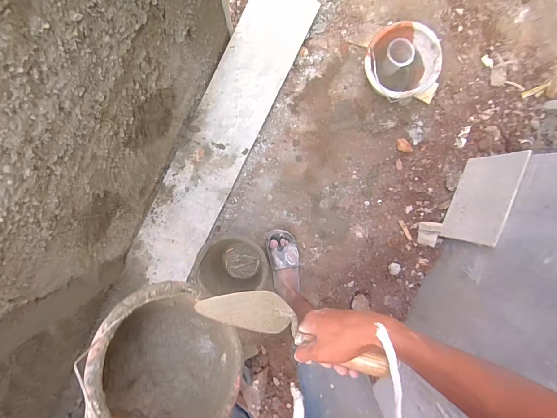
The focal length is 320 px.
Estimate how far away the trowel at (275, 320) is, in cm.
48.5
